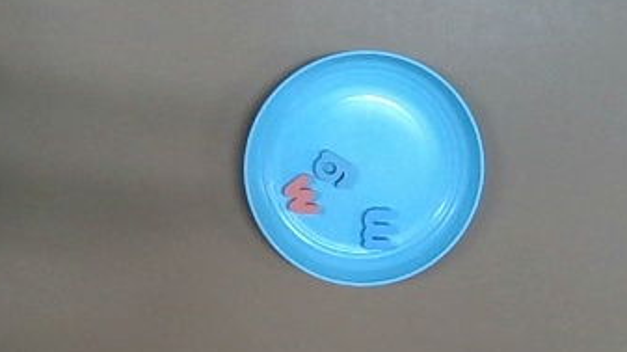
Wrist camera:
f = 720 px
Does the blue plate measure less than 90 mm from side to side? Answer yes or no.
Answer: No
